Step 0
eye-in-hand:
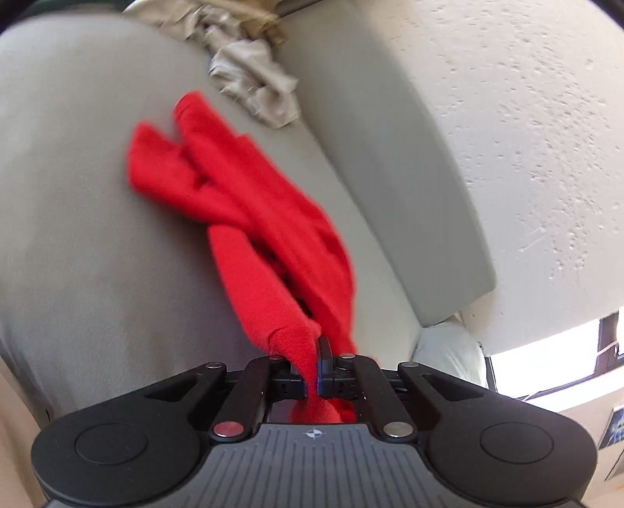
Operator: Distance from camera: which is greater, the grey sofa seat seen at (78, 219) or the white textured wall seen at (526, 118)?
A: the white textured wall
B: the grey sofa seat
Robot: A
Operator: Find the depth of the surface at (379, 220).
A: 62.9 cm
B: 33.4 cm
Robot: A
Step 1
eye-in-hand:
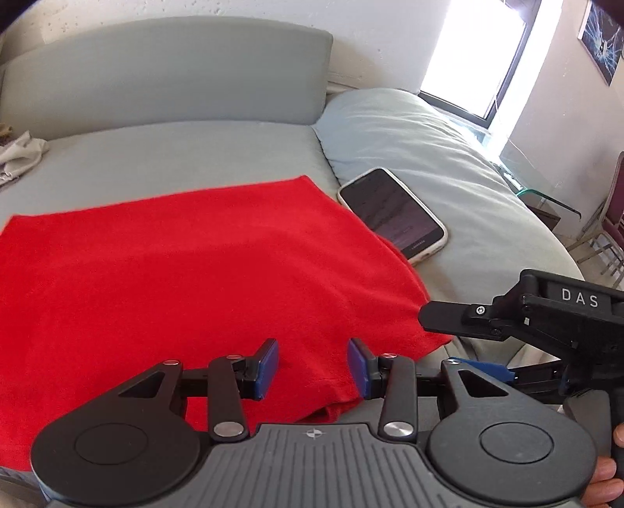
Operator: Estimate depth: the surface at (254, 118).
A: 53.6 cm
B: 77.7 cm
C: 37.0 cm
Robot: A
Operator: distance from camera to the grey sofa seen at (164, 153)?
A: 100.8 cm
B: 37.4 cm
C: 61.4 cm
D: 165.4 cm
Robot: B
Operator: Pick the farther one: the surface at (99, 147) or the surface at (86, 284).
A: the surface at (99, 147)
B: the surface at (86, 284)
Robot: A
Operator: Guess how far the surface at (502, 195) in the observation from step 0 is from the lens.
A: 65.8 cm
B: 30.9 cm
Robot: A
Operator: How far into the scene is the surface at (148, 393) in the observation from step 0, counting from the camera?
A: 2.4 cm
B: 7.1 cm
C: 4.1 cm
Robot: B
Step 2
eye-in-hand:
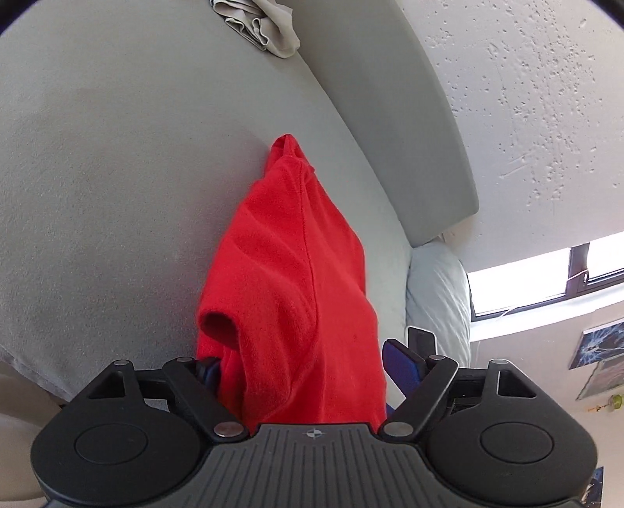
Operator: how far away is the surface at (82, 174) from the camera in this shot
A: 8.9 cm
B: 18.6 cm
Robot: A
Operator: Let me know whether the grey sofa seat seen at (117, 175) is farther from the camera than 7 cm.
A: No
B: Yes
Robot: B
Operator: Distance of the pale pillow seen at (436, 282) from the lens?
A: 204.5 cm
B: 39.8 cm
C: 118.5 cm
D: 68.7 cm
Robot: D
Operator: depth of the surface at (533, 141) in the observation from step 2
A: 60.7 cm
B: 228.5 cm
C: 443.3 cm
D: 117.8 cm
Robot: A
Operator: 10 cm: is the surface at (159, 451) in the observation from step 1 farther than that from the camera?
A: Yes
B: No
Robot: B
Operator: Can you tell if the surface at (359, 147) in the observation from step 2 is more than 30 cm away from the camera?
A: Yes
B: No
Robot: A
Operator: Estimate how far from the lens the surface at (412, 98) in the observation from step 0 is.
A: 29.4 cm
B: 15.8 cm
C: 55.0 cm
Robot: C
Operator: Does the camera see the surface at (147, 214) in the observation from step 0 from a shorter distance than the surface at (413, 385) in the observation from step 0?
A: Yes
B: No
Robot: B
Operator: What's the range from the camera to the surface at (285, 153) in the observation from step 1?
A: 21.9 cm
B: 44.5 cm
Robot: B
